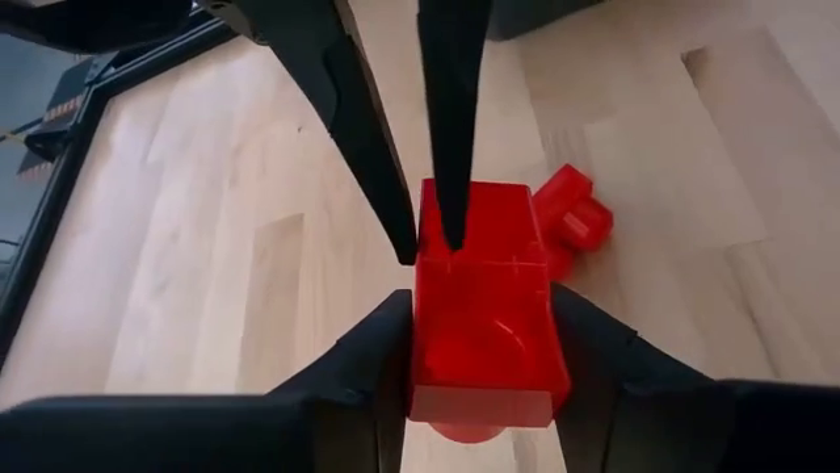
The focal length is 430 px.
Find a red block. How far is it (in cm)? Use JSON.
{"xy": [488, 367], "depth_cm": 8.2}
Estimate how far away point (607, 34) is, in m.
0.295
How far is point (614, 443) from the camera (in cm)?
6.4
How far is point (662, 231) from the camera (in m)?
0.226
